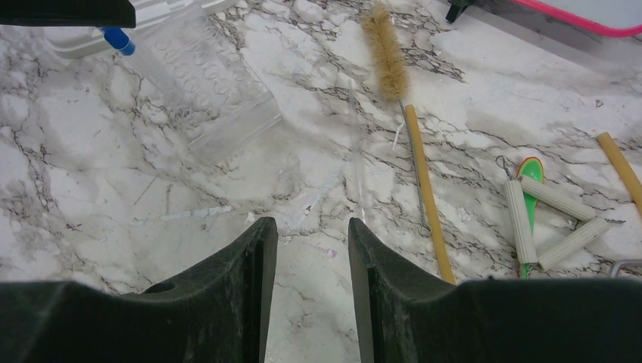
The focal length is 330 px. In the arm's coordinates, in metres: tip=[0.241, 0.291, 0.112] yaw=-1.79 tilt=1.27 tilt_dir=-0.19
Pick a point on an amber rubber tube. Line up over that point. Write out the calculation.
Amber rubber tube: pixel (413, 125)
Where the gripper would land: (330, 261)
Error right in the picture ≈ 0.069 m
Error up in the picture ≈ 0.104 m
Picture right, in the arm's axes = (cos(yaw), sin(yaw)) = (cos(-1.79), sin(-1.79)) = (-0.217, -0.976)
Picture up, in the arm's axes = (-sin(yaw), cos(yaw)) = (0.976, -0.217)
Move = error right × picture right + error up × picture up = 0.069 × (-0.217, -0.976) + 0.104 × (0.976, -0.217) = (0.087, -0.090) m
Goal = tip + move = (0.241, 0.291) + (0.087, -0.090) = (0.328, 0.201) m
Length of the move = √(0.087² + (-0.090)²) = 0.125 m
Lined up already (within 0.02 m)? 0.125 ≥ 0.02, so no
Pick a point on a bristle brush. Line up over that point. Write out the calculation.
Bristle brush: pixel (378, 26)
Where the gripper would land: (330, 261)
Error right in the picture ≈ 0.047 m
Error up in the picture ≈ 0.197 m
Picture right, in the arm's axes = (cos(yaw), sin(yaw)) = (cos(-1.79), sin(-1.79)) = (-0.217, -0.976)
Picture up, in the arm's axes = (-sin(yaw), cos(yaw)) = (0.976, -0.217)
Move = error right × picture right + error up × picture up = 0.047 × (-0.217, -0.976) + 0.197 × (0.976, -0.217) = (0.182, -0.089) m
Goal = tip + move = (0.241, 0.291) + (0.182, -0.089) = (0.423, 0.202) m
Length of the move = √(0.182² + (-0.089)²) = 0.203 m
Lined up already (within 0.02 m)? 0.203 ≥ 0.02, so no
